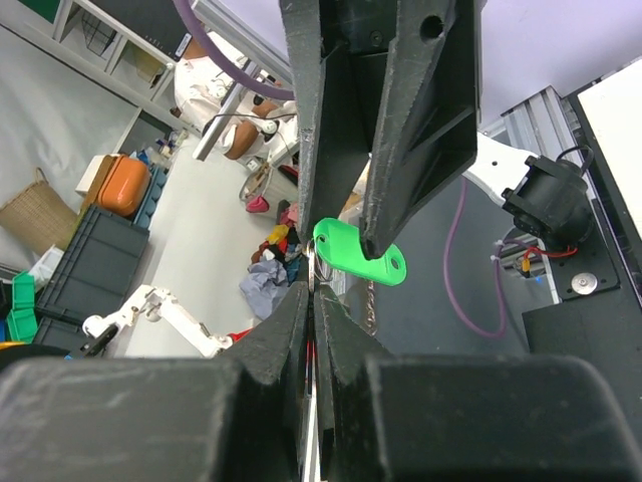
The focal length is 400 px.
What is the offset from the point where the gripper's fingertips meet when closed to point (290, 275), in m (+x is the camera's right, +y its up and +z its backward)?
(-0.182, -0.214, -2.412)

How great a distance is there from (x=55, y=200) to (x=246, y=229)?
1128mm

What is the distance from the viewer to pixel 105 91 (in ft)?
9.010

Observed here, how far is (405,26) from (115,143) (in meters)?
2.969

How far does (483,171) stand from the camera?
1.602 ft

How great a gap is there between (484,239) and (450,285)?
9.5 centimetres

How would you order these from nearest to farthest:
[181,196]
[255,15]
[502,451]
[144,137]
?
[502,451] < [255,15] < [181,196] < [144,137]

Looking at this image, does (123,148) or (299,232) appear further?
(123,148)

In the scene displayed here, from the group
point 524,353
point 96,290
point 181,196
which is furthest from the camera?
point 181,196

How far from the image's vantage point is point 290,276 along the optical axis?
2.557 m

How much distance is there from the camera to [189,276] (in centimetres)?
233.2

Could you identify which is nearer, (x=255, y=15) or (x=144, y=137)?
(x=255, y=15)

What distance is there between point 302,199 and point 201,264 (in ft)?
7.786

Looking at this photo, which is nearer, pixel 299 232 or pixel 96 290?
pixel 299 232

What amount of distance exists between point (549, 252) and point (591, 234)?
0.055 m

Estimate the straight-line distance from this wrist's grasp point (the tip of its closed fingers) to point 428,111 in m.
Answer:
0.084

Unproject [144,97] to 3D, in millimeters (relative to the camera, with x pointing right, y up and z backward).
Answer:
(-1213, 987, -2732)

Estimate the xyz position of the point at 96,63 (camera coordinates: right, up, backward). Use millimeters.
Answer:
(-1439, 1138, -2530)

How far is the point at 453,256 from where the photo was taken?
2.278 ft

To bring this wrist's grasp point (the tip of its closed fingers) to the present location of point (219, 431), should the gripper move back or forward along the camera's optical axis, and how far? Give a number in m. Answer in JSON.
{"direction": "back", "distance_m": 0.117}

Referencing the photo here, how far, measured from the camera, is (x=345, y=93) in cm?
17.0

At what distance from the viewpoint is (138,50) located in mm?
2540

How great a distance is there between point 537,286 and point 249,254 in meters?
2.268

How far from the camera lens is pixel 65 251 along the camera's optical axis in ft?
6.102

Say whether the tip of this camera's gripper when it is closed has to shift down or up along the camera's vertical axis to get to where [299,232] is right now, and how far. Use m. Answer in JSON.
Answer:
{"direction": "up", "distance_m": 0.022}

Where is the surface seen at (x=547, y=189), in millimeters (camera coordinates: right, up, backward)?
(263, 58, -452)

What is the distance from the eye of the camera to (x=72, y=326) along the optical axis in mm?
1827
